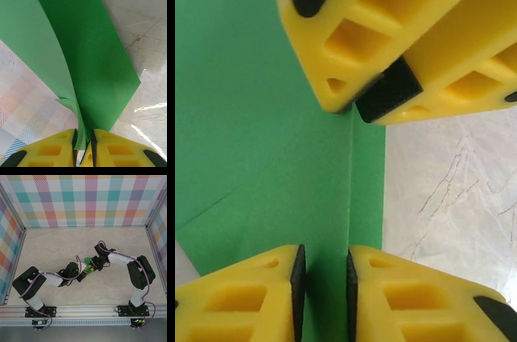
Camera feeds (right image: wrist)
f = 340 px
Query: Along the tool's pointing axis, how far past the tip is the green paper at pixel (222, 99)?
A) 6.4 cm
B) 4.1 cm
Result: A) 6.4 cm
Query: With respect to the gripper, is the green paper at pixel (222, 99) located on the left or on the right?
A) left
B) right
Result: A) left
